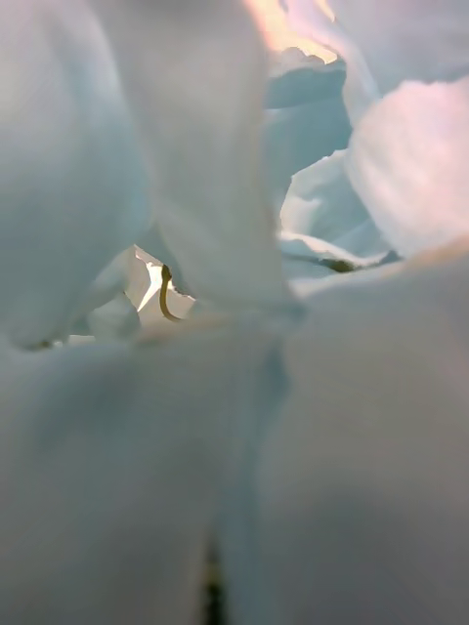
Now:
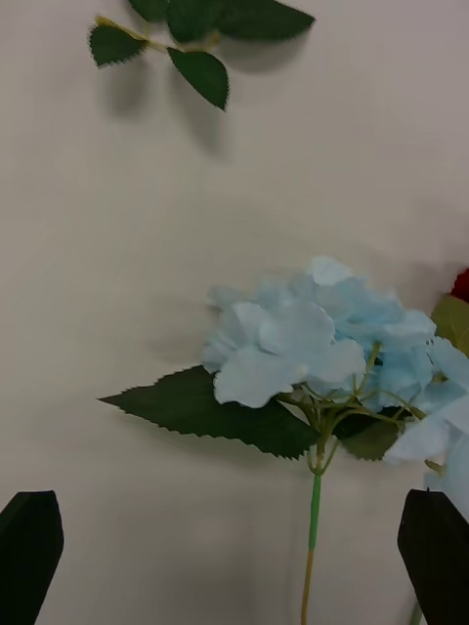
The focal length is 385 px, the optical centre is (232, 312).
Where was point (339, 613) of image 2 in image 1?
out of view
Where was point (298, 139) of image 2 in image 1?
out of view
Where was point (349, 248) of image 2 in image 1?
out of view
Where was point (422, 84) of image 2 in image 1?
out of view
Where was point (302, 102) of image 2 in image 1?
out of view
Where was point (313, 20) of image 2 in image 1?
out of view
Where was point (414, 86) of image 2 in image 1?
out of view
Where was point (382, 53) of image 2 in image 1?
out of view
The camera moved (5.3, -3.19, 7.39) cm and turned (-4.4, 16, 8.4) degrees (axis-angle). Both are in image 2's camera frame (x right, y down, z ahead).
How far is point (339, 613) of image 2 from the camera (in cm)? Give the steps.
Match in image 1: out of view, so can't triangulate
Estimated depth ≈ 25.4 cm
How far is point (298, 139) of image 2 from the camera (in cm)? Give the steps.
Match in image 1: out of view, so can't triangulate
Estimated depth ≈ 25.7 cm
